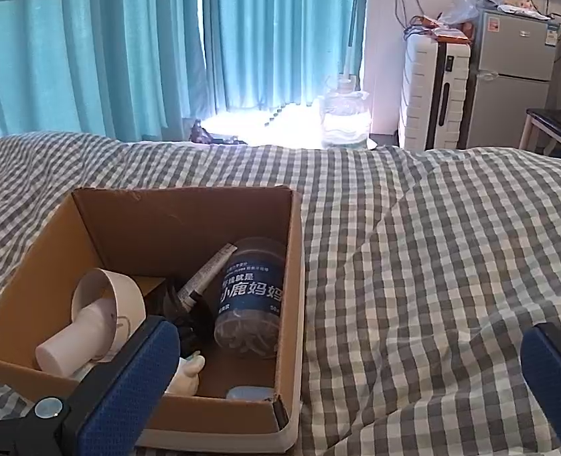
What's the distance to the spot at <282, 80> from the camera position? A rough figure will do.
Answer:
230 cm
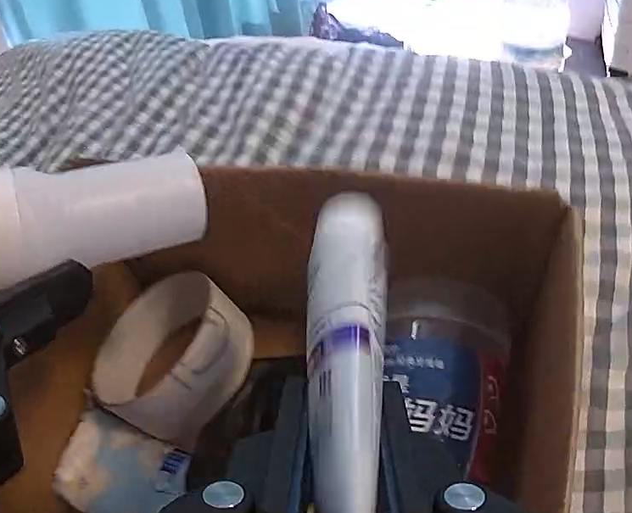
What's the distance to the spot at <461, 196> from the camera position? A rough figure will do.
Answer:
17 cm
